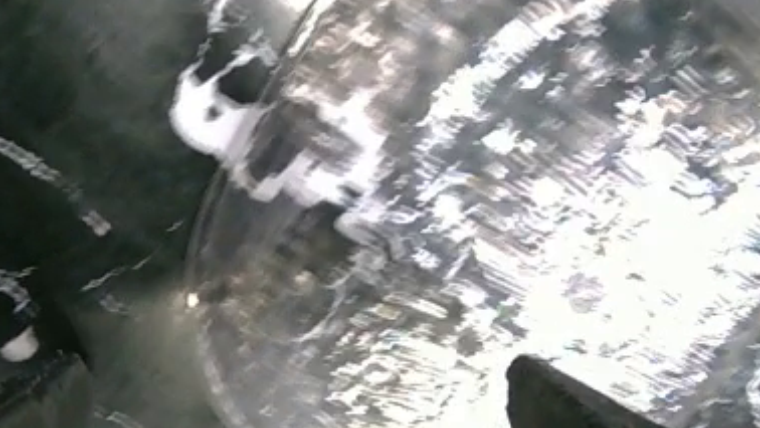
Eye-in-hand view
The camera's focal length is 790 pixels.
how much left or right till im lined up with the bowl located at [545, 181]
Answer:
right by 5.2 cm
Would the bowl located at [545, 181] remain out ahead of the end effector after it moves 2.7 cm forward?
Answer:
yep
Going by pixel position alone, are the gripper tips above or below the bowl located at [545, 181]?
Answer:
below
